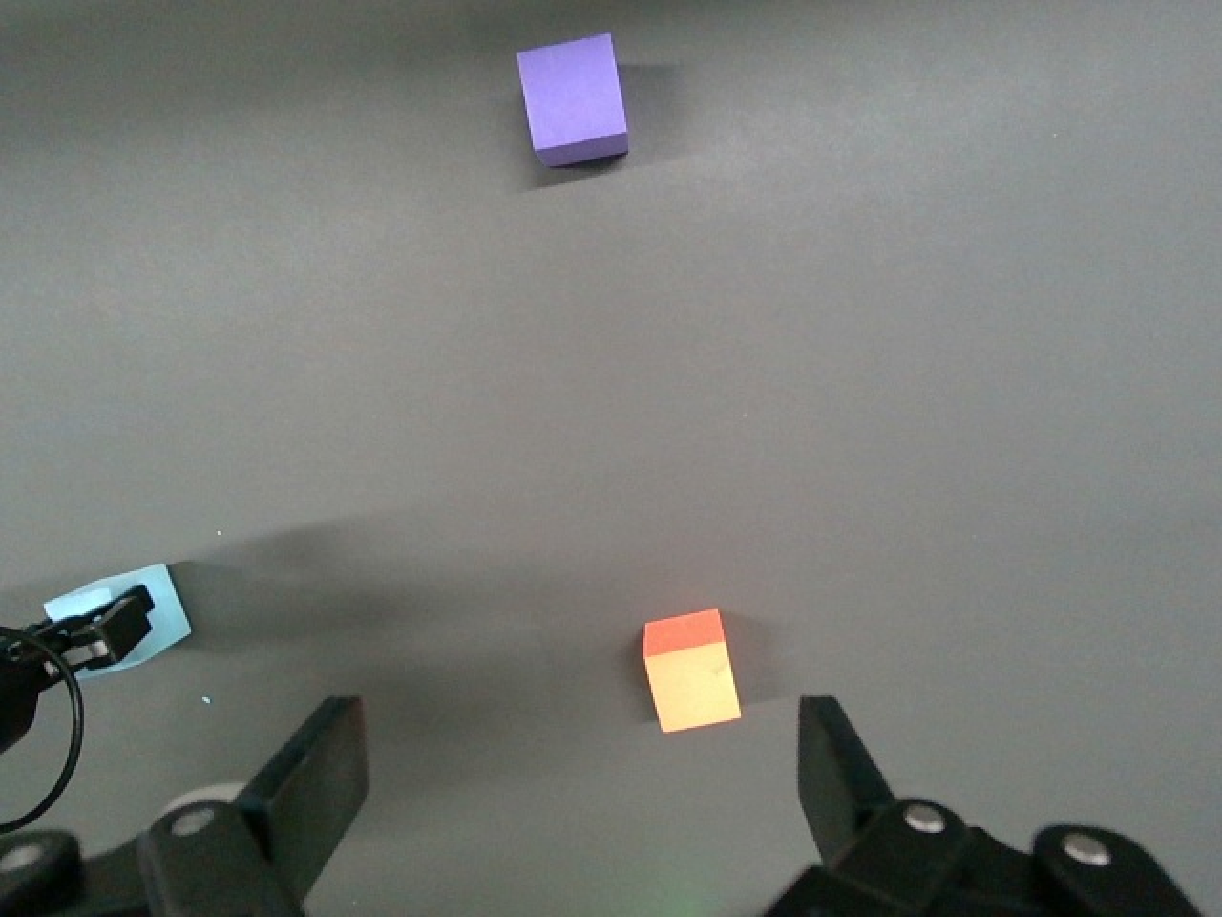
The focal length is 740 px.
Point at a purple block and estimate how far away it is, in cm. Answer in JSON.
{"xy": [569, 81], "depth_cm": 46.7}
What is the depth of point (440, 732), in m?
0.628
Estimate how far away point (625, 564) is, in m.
0.590
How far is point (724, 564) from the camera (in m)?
0.587
